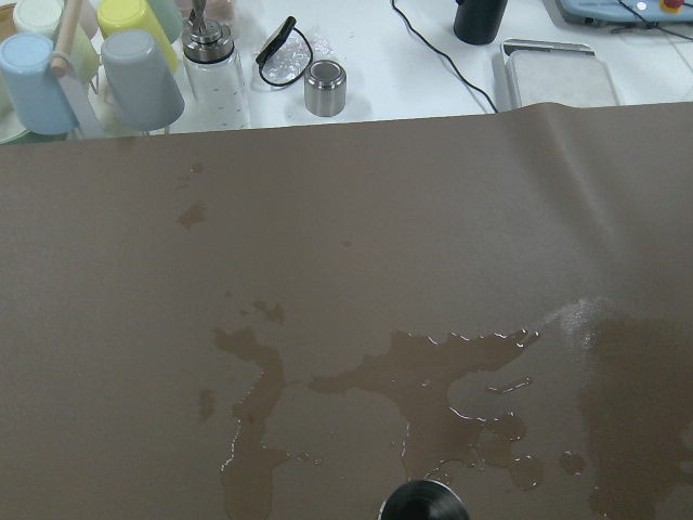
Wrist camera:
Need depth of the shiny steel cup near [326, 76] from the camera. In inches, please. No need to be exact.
Approximately 26 in.
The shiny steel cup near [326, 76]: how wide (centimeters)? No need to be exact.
Approximately 5 cm.
